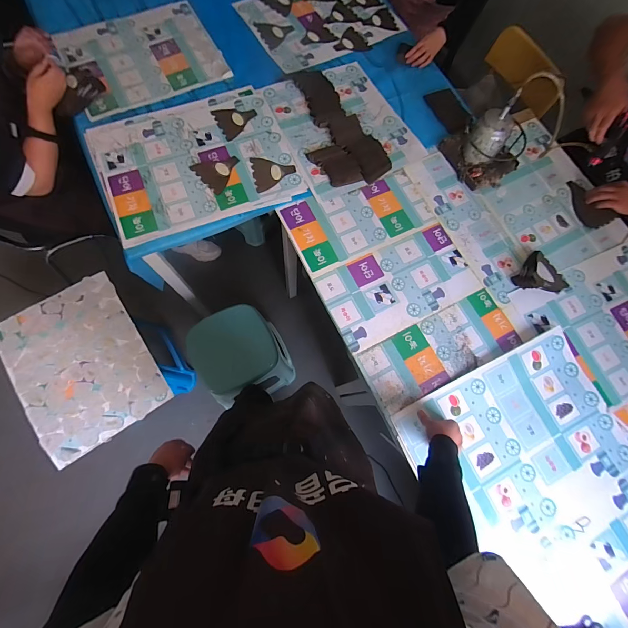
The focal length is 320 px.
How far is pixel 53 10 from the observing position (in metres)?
1.053

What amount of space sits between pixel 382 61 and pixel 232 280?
1.298m

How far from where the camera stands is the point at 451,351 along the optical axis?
84.9 centimetres

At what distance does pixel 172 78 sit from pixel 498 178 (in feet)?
3.476

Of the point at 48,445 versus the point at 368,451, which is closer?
the point at 48,445

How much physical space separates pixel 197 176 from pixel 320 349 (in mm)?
930

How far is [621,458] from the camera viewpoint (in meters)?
0.762

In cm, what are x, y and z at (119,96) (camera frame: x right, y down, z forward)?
(-59.5, -66.6, 98.8)

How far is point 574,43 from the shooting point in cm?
132.9

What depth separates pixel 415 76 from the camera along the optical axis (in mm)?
1065

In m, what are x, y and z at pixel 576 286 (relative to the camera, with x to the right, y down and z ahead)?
(0.728, -0.076, 0.868)

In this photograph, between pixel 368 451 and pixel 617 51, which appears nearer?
pixel 617 51

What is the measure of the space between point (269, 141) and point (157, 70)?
1.464 feet

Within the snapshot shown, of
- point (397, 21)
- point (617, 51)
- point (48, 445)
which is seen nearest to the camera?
point (617, 51)

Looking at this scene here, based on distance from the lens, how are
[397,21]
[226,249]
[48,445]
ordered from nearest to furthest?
1. [48,445]
2. [397,21]
3. [226,249]

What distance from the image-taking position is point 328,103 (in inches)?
39.35

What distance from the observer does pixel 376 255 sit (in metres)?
0.912

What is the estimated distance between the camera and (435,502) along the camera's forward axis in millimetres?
585

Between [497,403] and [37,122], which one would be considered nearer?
[497,403]

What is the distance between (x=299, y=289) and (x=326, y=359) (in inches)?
14.27

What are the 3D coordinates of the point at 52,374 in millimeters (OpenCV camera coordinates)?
(-841, 193, 1064)

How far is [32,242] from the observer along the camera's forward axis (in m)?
1.185

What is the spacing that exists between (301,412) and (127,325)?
80.7 centimetres
